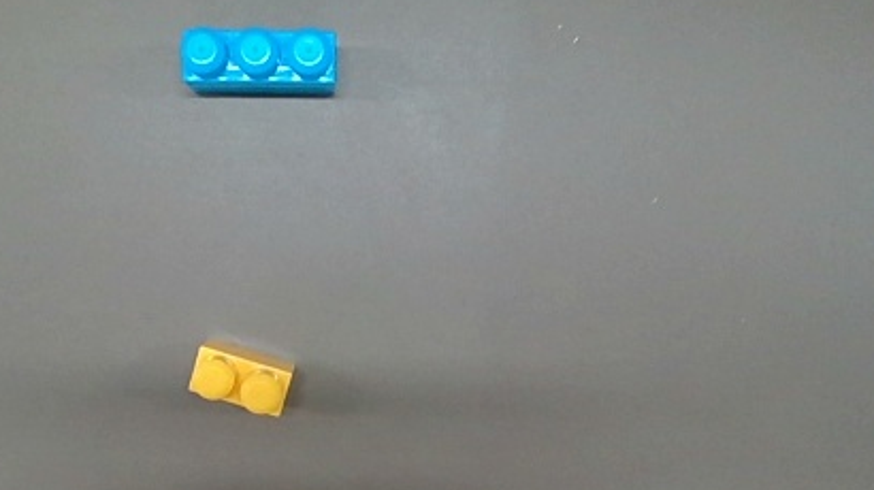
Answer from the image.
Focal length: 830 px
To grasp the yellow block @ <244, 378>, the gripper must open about 3.9 centimeters.
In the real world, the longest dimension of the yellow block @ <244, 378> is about 6.1 centimeters.
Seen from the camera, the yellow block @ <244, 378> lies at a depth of 53.5 centimeters.
